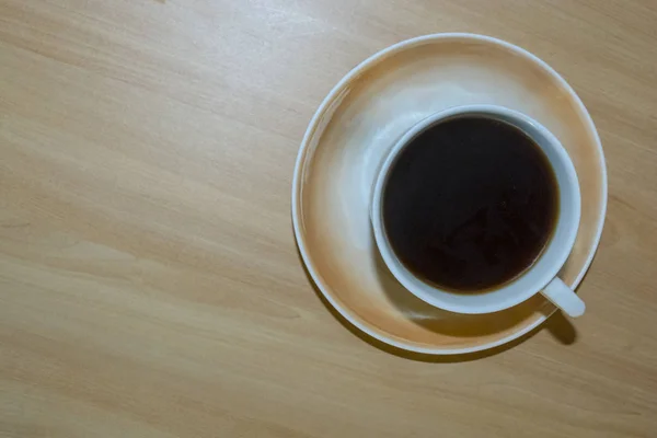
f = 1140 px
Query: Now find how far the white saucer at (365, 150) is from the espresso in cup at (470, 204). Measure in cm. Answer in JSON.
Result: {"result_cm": 5.5}
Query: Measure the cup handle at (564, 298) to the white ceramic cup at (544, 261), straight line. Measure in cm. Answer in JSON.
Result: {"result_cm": 1.9}
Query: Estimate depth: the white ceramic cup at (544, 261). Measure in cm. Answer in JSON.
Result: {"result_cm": 48.5}
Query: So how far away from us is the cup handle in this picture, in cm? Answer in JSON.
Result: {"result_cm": 47.5}
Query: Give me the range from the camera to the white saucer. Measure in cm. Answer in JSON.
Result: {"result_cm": 51.2}
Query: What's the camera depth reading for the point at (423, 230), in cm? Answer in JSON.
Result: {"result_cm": 49.1}
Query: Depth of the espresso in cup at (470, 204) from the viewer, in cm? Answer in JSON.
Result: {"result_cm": 49.0}
